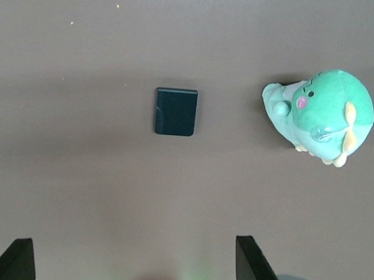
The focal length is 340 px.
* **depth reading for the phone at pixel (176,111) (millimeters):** 605
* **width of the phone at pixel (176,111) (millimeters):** 73
